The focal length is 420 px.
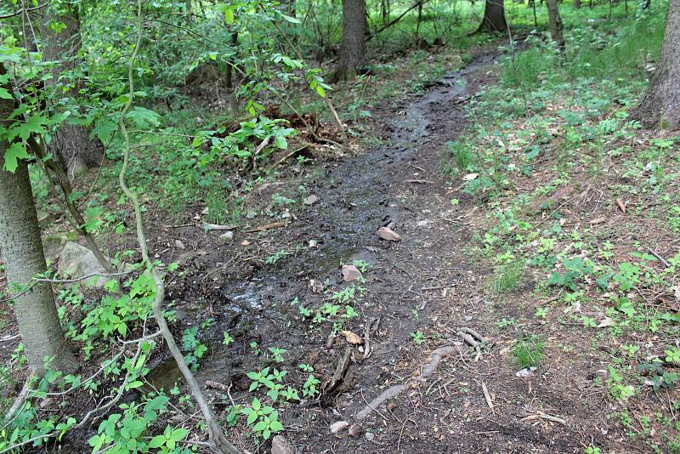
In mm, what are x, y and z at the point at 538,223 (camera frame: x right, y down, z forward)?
(2026, -39, 4305)

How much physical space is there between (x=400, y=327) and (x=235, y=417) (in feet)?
4.88

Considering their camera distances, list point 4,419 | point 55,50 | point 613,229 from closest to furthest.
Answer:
point 4,419, point 613,229, point 55,50

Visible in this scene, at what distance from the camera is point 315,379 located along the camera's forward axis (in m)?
3.17

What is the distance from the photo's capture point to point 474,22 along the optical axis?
15203mm

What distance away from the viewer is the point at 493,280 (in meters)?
3.84

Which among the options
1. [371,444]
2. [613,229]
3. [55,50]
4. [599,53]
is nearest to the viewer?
[371,444]

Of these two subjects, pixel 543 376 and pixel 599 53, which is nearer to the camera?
pixel 543 376

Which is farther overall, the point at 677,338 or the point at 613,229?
the point at 613,229

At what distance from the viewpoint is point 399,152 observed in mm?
7066

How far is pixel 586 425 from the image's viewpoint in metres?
2.48

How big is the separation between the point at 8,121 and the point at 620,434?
4.40 meters

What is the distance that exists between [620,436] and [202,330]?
3307 millimetres

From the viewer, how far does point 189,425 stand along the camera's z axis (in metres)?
2.96

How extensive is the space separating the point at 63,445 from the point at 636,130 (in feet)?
20.5

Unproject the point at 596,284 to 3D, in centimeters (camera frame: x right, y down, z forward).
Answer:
(207, 46, 340)

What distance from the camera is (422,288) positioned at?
4020 millimetres

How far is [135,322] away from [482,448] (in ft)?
10.6

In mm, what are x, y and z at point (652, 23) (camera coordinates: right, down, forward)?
(5926, -3862, 8000)

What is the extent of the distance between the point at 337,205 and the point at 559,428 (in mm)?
3922

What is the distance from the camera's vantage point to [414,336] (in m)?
3.46

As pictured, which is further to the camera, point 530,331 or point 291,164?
point 291,164

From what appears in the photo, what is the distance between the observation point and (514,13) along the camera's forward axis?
16.5 meters
